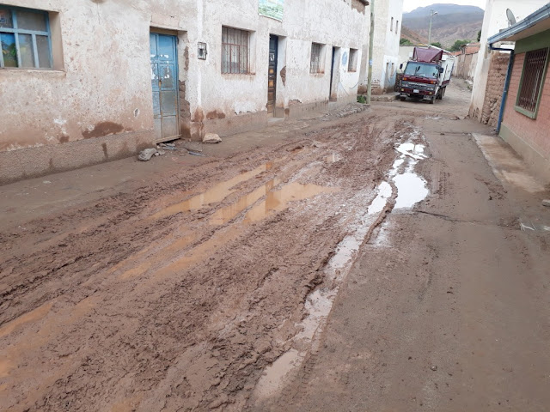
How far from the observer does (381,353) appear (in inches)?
126

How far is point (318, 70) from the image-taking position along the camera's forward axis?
1738cm

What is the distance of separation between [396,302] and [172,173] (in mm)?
4760

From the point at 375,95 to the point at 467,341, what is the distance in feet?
90.8

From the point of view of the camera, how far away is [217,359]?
3.03 m

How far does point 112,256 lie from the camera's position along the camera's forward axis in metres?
4.42

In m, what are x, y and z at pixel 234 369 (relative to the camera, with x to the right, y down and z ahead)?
(-0.28, 1.12, 2.95)

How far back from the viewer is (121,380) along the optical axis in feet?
9.08

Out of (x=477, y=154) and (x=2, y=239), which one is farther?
(x=477, y=154)

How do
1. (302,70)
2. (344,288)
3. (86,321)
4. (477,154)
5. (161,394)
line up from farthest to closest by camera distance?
(302,70) > (477,154) > (344,288) > (86,321) > (161,394)

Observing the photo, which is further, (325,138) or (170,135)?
(325,138)

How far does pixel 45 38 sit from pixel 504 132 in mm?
12307

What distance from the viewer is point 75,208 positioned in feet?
18.5

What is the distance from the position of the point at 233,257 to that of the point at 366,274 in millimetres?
1393

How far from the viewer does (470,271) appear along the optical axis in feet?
14.9

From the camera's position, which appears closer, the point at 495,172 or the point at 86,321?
the point at 86,321

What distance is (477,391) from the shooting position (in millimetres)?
2854

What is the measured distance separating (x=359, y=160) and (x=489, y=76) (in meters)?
10.5

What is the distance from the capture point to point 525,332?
3.54 meters

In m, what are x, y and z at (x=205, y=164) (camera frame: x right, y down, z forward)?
(-1.32, -0.79, 8.20)

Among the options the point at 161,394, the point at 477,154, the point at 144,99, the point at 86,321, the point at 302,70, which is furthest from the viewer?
the point at 302,70

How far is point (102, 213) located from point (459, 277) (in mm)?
4292

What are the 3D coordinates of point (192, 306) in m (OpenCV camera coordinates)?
(-0.69, 0.85, 3.62)
